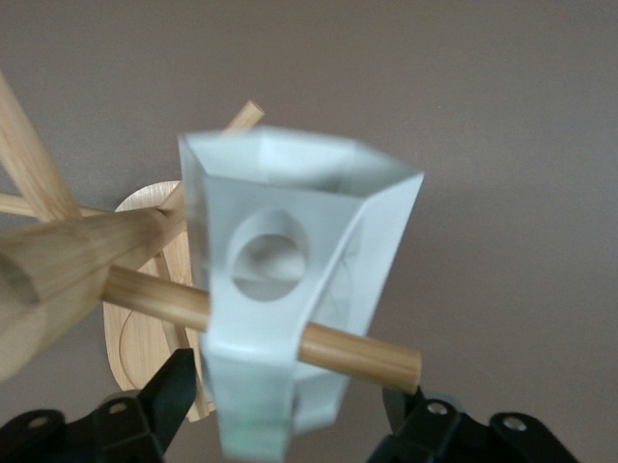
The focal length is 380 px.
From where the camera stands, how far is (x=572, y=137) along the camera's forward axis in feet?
1.382

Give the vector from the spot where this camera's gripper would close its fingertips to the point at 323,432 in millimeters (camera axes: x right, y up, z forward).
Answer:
(23, -145, 228)

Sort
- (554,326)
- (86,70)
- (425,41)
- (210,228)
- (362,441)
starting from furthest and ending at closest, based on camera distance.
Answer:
(554,326) → (362,441) → (425,41) → (86,70) → (210,228)

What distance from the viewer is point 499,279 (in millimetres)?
420

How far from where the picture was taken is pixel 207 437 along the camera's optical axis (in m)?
0.365

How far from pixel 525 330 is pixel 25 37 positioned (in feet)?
1.862

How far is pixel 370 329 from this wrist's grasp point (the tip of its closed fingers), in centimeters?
24.1

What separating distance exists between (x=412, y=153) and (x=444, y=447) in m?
0.328

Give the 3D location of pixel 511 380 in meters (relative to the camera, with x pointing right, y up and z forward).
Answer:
(0.235, -0.171, 0.438)

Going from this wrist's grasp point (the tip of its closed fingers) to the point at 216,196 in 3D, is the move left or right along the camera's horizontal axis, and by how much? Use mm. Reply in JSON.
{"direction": "left", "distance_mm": 18}

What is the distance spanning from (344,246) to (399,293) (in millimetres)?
300

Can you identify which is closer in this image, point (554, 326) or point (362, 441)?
point (362, 441)

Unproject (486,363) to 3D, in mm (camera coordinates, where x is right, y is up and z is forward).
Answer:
(200, -147, 428)

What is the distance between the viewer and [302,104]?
352 mm

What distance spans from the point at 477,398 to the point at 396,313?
0.152 metres

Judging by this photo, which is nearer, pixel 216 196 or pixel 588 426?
pixel 216 196

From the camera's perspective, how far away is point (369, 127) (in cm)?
36.9

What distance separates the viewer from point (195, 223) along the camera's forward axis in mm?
120

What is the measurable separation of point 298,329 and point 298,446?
0.349m

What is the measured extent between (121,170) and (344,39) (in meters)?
0.238

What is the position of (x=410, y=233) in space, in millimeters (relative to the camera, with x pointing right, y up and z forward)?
(103, 2, 391)

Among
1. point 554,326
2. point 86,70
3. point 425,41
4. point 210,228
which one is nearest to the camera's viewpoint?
point 210,228

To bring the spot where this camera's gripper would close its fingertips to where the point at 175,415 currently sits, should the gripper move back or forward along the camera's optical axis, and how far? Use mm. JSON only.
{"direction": "back", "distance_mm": 33}

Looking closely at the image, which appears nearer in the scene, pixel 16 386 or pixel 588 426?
pixel 16 386

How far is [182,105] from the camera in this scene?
330mm

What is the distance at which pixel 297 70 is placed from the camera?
1.143ft

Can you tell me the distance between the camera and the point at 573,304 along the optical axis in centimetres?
44.6
